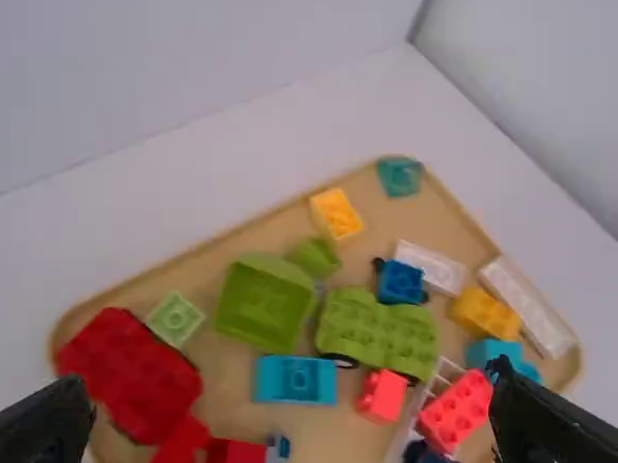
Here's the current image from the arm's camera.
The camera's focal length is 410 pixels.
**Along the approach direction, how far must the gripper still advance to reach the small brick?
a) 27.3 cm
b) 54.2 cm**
a

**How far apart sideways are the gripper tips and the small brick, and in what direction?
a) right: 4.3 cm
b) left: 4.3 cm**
a

